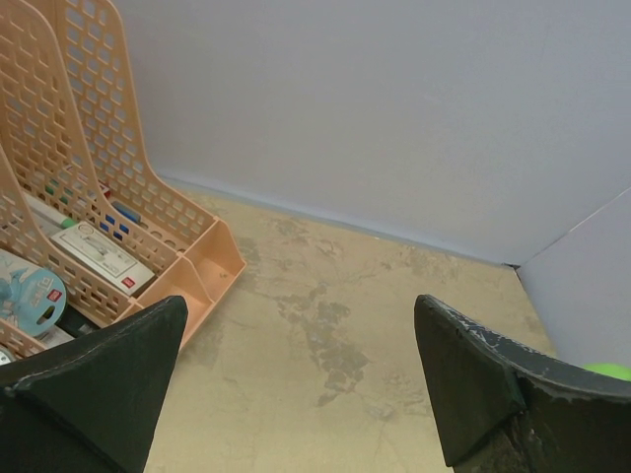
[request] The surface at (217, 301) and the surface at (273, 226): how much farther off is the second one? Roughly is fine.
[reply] Roughly 18cm farther from the camera.
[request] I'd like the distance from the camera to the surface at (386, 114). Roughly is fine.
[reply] Maybe 61cm.
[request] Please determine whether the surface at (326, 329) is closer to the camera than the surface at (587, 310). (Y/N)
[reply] Y
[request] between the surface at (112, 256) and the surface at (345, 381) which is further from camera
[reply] The surface at (345, 381).
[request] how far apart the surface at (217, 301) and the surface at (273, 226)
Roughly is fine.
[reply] roughly 22cm
